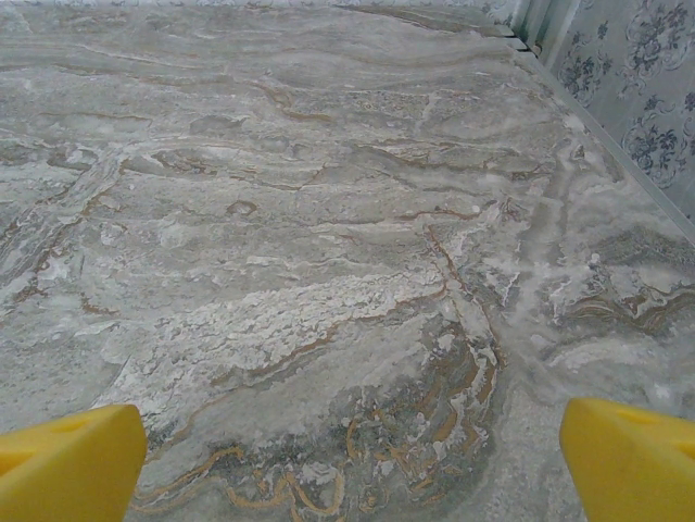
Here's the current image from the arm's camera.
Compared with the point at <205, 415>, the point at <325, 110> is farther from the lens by 13.0 cm.
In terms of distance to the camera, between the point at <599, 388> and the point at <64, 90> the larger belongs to the point at <64, 90>.
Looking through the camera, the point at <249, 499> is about 13.5 cm away.
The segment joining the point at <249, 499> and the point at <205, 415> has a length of 3.3 cm.
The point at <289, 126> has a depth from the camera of 26.7 cm.
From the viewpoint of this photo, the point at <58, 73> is 28.9 cm away.
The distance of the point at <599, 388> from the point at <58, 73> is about 37.0 cm.
